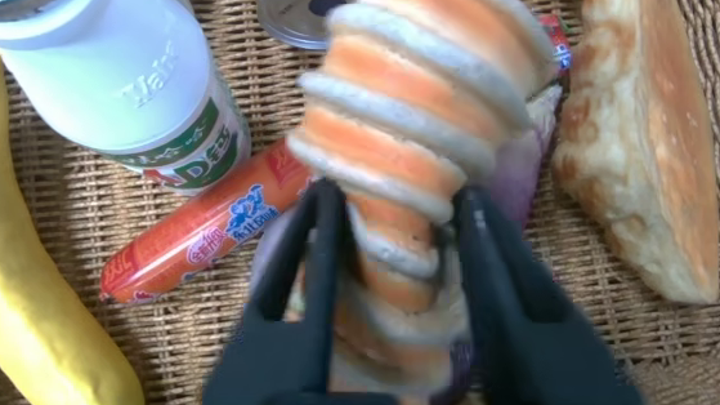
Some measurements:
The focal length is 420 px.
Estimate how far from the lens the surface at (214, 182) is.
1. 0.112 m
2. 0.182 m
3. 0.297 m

2. 0.182 m

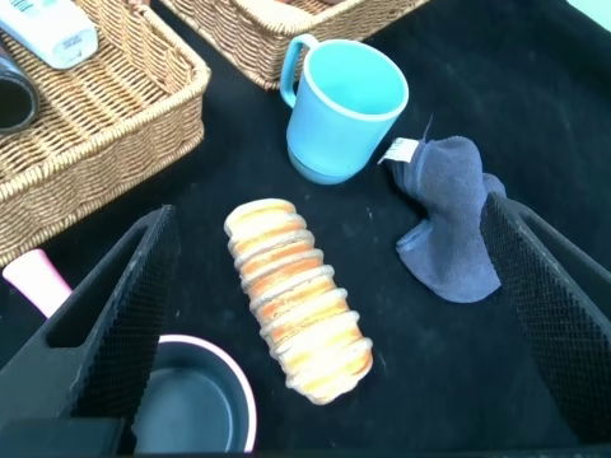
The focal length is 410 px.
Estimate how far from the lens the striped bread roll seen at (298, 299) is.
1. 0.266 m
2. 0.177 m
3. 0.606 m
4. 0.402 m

1. 0.266 m

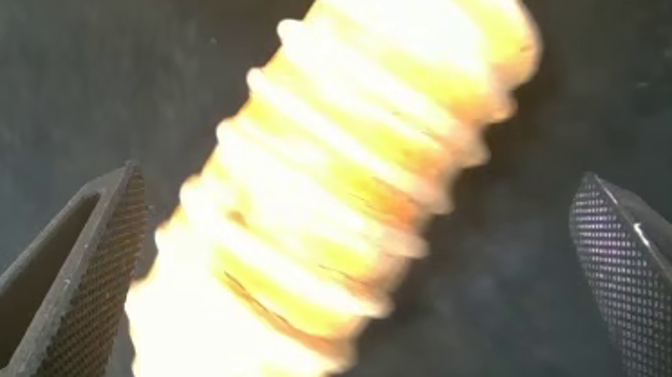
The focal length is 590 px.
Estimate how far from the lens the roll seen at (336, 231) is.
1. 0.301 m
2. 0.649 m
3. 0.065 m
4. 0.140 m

4. 0.140 m

